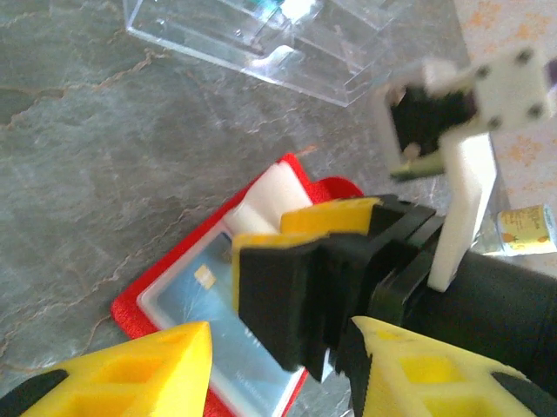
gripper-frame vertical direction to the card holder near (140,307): down
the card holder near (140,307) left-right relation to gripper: left
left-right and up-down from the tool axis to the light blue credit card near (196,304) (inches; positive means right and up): (-1.6, -1.8)
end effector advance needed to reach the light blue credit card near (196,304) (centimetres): 6.4
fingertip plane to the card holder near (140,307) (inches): 2.0
